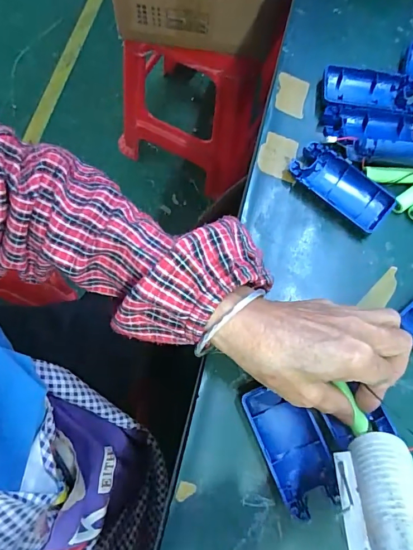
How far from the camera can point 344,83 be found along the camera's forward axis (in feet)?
1.258

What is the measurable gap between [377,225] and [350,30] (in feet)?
0.725

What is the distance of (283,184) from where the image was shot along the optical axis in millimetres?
359

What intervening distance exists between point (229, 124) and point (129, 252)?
2.350 ft

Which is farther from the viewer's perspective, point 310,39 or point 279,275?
point 310,39

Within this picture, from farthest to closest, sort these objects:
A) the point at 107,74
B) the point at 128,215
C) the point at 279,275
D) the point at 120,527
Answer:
the point at 107,74
the point at 120,527
the point at 279,275
the point at 128,215

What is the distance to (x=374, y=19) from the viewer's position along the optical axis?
1.350ft

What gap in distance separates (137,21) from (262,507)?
2.402 ft

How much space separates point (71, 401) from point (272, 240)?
297mm

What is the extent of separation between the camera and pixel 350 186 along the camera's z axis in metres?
0.361

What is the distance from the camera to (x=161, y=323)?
0.865 feet

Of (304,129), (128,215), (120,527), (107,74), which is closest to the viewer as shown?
(128,215)

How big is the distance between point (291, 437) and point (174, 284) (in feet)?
0.514

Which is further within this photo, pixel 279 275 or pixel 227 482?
pixel 279 275

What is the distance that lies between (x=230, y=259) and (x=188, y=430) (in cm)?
14.0

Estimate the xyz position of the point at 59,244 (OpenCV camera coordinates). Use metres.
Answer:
(-0.102, -0.021, 0.272)

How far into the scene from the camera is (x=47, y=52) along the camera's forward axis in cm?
132.1

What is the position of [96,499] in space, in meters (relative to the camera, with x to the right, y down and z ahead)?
(-0.135, 0.276, 0.481)

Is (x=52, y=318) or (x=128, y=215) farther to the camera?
(x=52, y=318)

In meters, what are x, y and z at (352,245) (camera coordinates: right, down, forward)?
(0.130, -0.027, 0.349)

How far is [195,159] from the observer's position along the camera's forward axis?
3.395ft

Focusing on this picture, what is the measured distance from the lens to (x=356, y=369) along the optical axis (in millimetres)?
239

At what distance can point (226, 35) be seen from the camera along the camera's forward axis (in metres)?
0.673
